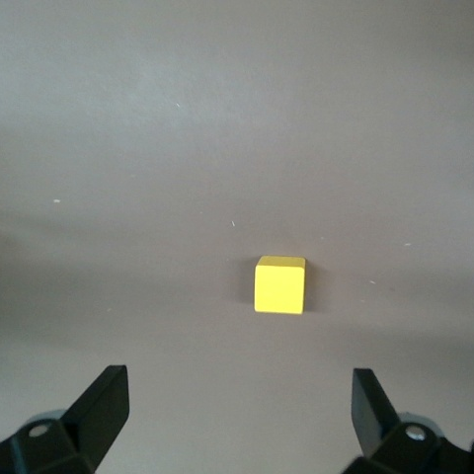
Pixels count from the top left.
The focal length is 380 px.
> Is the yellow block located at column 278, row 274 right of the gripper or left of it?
Hmm, right.
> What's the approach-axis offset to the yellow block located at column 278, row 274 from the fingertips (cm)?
Around 23.2cm to go.
